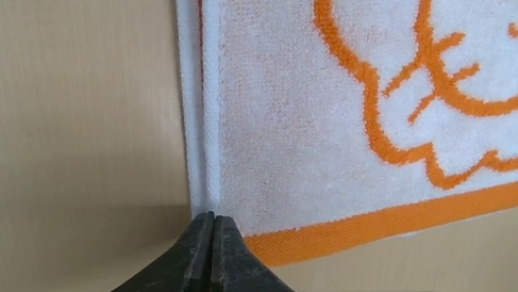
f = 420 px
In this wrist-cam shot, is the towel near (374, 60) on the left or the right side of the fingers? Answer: Right.
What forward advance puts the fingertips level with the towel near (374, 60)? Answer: Approx. 4.3 centimetres.
